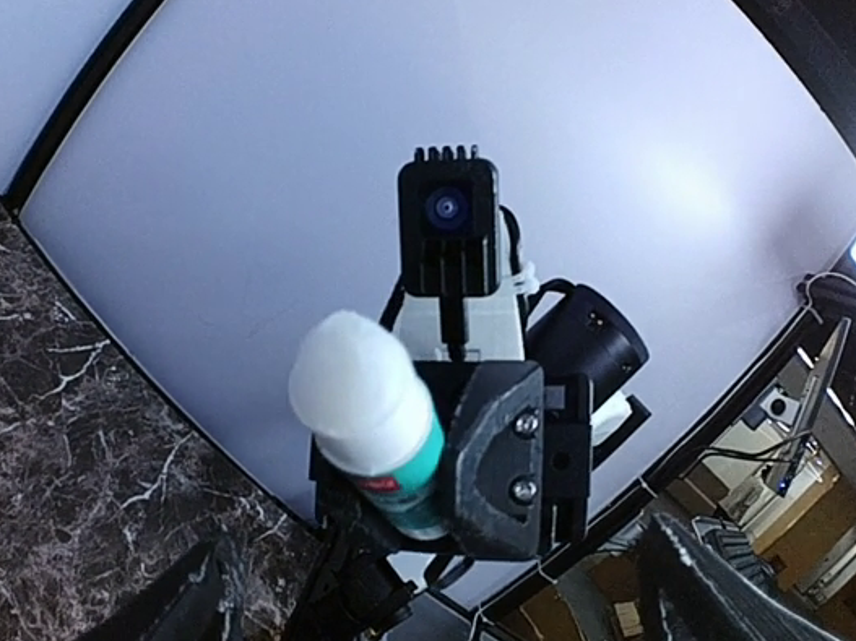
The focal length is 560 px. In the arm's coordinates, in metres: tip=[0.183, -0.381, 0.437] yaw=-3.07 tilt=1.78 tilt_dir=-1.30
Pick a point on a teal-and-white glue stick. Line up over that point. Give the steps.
Teal-and-white glue stick: pixel (359, 395)
Where the gripper would land: below the picture
Error right in the picture ~ -0.032 m
Error up in the picture ~ -0.005 m (measured parallel to the ground, though from here the point appears above the landing spot)
Picture right, in the arm's axes = (cos(yaw), sin(yaw)) = (cos(-3.07), sin(-3.07)) = (-0.997, -0.072)
Picture up, in the arm's axes = (-sin(yaw), cos(yaw)) = (0.072, -0.997)
Move = error right * picture right + error up * picture up = -0.032 * (-0.997, -0.072) + (-0.005) * (0.072, -0.997) = (0.032, 0.007) m
New position = tip + move = (0.183, -0.381) + (0.032, 0.007) = (0.215, -0.374) m
Distance to move = sqrt(0.032**2 + 0.007**2) = 0.033 m
Lined up already (within 0.02 m)? 0.033 >= 0.02, so no
